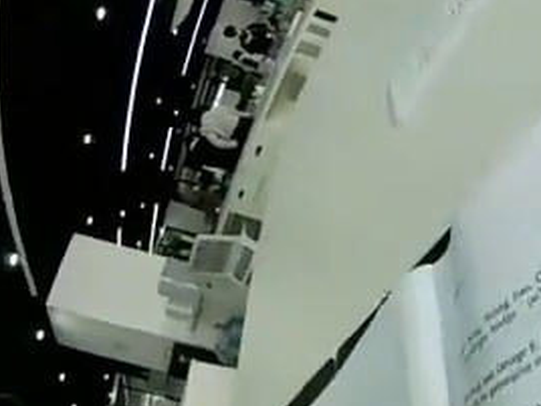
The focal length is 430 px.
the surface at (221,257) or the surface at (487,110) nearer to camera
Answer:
Going with the surface at (487,110).
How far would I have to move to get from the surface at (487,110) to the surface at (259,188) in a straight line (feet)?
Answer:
Straight line: 8.5ft.
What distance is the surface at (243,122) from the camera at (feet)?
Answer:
Roughly 15.2ft from the viewpoint.
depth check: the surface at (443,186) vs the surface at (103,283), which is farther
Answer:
The surface at (103,283) is the more distant one.
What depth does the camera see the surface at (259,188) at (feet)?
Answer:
The camera is 8.9ft from the surface at (259,188).
